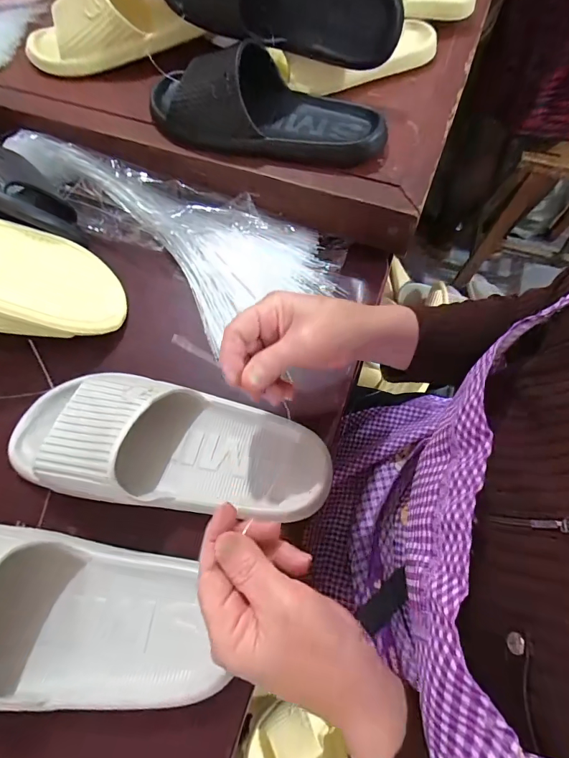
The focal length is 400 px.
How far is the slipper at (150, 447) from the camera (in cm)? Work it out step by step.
Edges: (13, 429), (332, 468)
True span across the view ≈ 28.0 cm
Span in the image = sqrt((332 - 13)^2 + (468 - 429)^2) = 321 px
Depth = focal length * true span / span in the image = 400 * 28.0 / 321 = 34.9 cm
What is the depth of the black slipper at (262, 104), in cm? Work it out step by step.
Edges: (150, 97), (387, 128)
True span across the view ≈ 25.7 cm
Span in the image = sqrt((387 - 150)^2 + (128 - 97)^2) = 239 px
Depth = focal length * true span / span in the image = 400 * 25.7 / 239 = 43.0 cm
